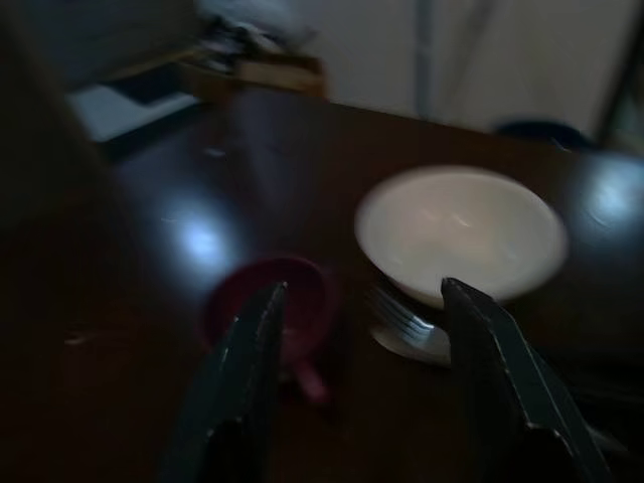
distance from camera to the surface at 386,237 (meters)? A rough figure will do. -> 0.37 m
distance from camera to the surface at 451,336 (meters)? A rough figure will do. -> 0.10 m
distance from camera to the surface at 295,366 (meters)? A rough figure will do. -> 0.26 m
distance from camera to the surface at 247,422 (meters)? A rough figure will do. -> 0.07 m
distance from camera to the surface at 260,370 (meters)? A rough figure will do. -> 0.08 m
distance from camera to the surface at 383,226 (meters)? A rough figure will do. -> 0.37 m
